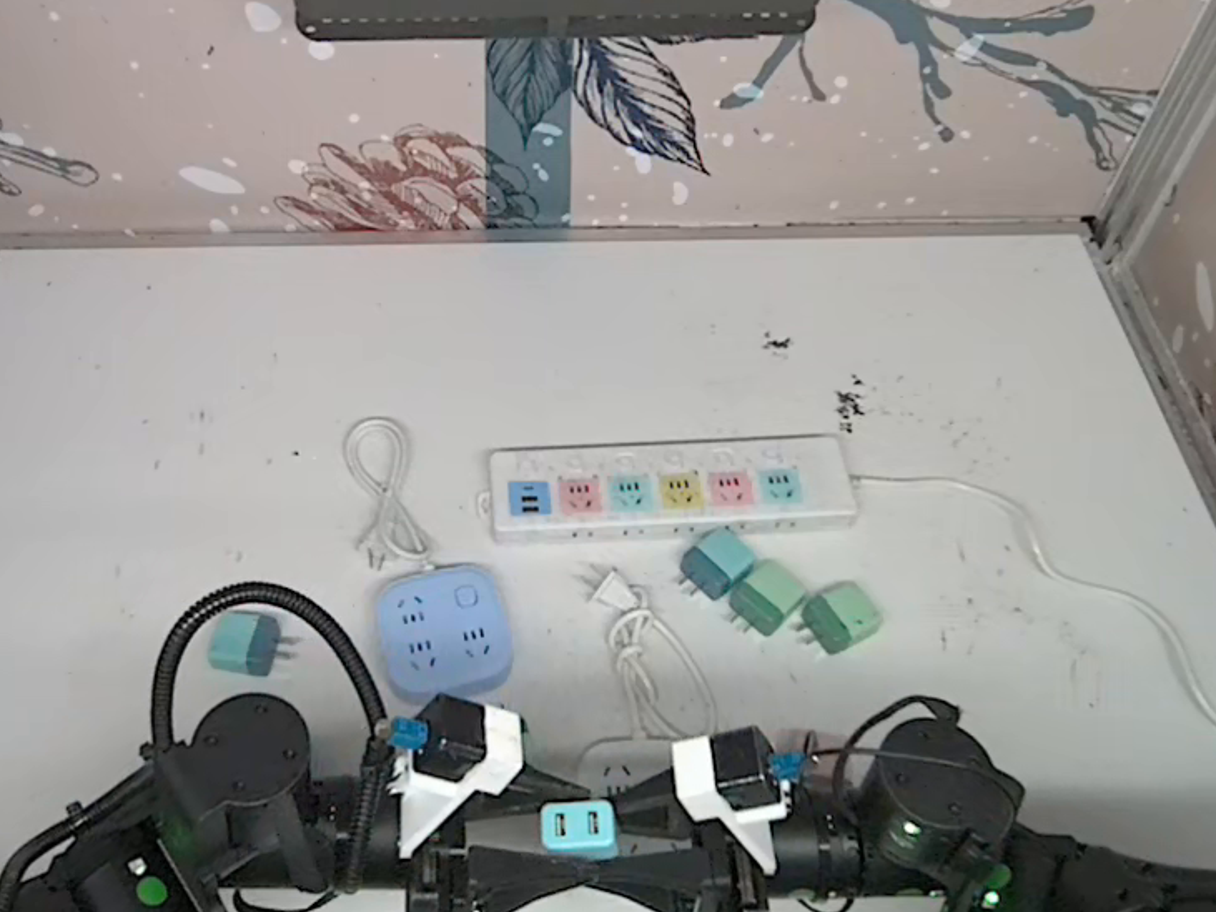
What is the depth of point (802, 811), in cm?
66.1
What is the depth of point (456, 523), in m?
1.018
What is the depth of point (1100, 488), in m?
1.033
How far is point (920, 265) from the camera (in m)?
1.212
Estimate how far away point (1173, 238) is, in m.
1.212
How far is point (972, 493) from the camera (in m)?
1.036
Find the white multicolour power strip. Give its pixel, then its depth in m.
(676, 490), 1.006 m
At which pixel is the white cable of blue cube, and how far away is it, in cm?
(378, 448), 106.5 cm
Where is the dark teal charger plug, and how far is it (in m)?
(721, 558), 0.969 m
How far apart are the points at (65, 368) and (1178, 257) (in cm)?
107.8
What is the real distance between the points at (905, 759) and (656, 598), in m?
0.370
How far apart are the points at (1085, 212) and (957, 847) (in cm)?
86.2
